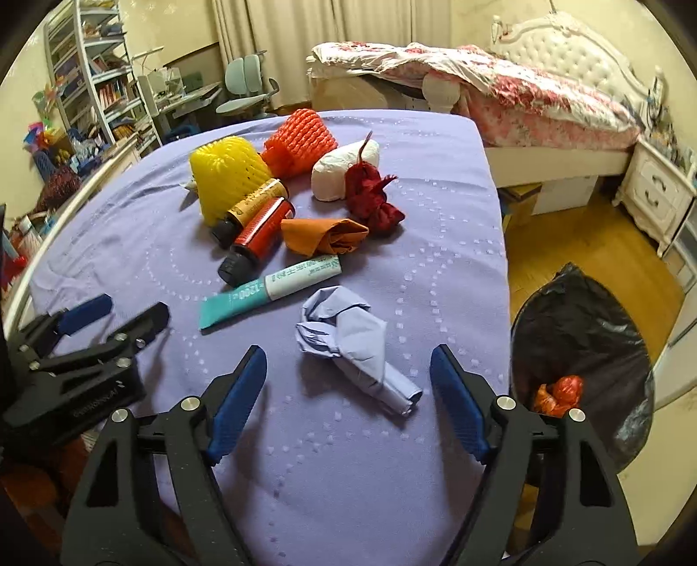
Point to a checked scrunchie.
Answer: I'd need a view that shows the checked scrunchie, and this one doesn't.
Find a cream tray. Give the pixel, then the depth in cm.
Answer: I don't see any cream tray in this image.
How far is the desk located at (453,226) located from the surface at (147,189)?
Answer: Approx. 40.8 cm.
